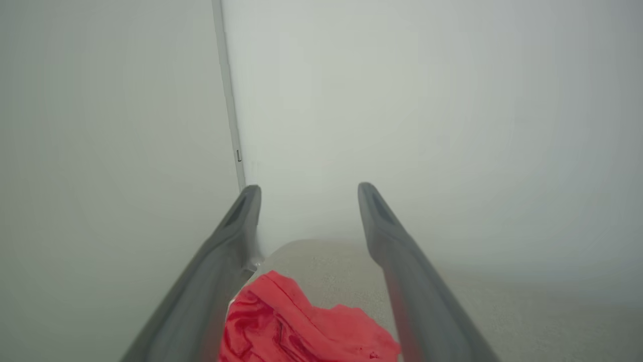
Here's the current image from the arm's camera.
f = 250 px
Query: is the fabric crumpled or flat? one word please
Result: crumpled
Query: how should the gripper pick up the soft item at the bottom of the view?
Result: pinch a raised fold gently and lift slowly so it doesn't snag or slip.
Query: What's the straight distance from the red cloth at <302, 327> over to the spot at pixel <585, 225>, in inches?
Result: 23.3 inches.
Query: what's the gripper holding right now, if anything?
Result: nothing, by the look of it
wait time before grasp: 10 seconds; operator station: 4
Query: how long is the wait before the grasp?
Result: the wait before the grasp is 10 seconds.
